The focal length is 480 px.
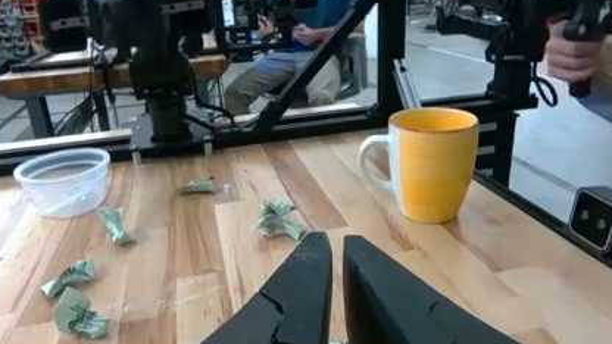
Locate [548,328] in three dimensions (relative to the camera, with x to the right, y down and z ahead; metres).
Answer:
(0.174, 0.113, 0.341)

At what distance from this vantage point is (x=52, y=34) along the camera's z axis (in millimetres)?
529

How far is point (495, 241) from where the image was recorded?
45.3cm

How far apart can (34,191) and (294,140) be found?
1.243ft

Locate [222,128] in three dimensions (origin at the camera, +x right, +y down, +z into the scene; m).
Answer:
(-0.132, -0.068, 0.754)

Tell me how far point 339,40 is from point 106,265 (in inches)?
18.20

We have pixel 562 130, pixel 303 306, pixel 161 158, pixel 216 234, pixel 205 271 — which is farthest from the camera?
pixel 562 130

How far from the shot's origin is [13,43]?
3.878 metres

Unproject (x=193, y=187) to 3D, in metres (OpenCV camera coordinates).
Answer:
(-0.144, 0.020, 0.608)

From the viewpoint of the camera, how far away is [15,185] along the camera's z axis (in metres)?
0.645

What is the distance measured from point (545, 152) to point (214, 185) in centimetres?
275.2

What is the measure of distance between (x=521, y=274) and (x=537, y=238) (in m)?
0.068

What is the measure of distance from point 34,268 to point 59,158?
0.182m

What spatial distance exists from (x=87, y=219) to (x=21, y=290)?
13.5cm

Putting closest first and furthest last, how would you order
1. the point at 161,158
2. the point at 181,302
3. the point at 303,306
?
the point at 303,306, the point at 181,302, the point at 161,158

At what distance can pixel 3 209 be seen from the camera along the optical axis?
576mm

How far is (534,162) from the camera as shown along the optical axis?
9.020 ft

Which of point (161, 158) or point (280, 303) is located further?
point (161, 158)

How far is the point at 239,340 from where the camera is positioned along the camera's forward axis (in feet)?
0.197

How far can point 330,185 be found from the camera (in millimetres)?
594

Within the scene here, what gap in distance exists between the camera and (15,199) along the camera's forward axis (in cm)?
60.3

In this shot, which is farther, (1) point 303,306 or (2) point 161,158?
(2) point 161,158

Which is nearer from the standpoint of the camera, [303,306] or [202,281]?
[303,306]
